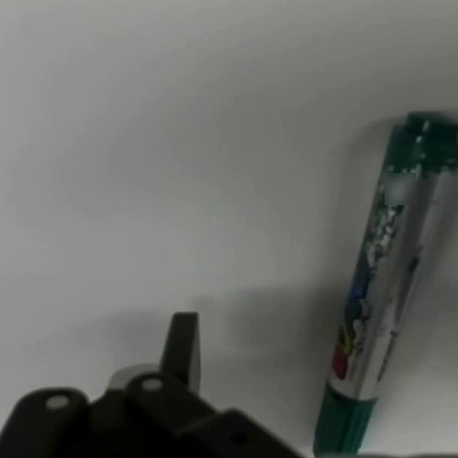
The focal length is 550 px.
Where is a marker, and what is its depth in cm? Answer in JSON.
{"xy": [425, 148], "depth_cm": 14.1}
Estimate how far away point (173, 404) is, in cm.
11.0
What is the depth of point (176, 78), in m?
0.150
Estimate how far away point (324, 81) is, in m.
0.150
